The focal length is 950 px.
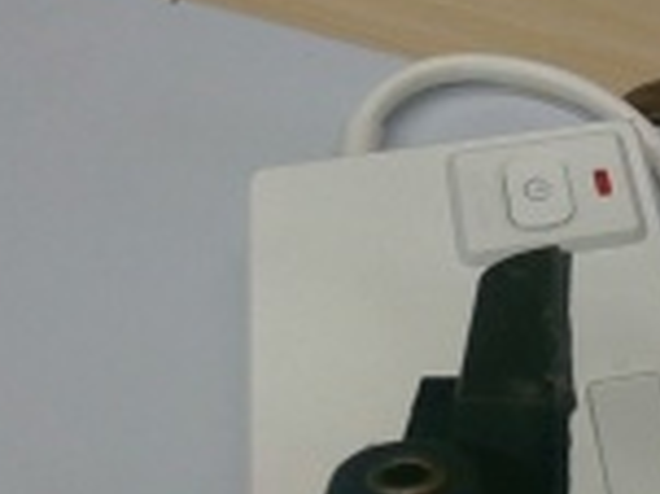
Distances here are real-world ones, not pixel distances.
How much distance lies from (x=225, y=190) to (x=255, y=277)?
5.1cm

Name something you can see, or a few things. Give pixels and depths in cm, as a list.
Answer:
- red indicator light (605, 181): 19.2 cm

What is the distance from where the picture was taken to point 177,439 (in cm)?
21.2

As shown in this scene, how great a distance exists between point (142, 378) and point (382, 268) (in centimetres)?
6.2

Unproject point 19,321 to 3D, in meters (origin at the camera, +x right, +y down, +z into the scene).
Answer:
(-0.067, 0.017, 0.236)

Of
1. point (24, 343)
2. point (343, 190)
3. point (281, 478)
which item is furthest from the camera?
point (24, 343)

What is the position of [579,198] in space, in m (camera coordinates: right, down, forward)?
(0.051, -0.010, 0.191)

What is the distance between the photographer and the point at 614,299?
0.178 m

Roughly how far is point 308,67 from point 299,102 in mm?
12

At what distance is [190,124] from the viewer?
259mm

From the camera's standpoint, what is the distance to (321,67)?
0.261 m

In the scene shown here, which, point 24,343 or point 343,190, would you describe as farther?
point 24,343

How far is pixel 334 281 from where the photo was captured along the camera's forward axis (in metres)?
0.194

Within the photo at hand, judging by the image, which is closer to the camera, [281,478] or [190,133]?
[281,478]

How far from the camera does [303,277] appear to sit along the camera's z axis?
196 millimetres

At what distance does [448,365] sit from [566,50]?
138 mm

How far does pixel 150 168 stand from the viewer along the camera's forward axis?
0.831ft

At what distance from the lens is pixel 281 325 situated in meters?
0.192
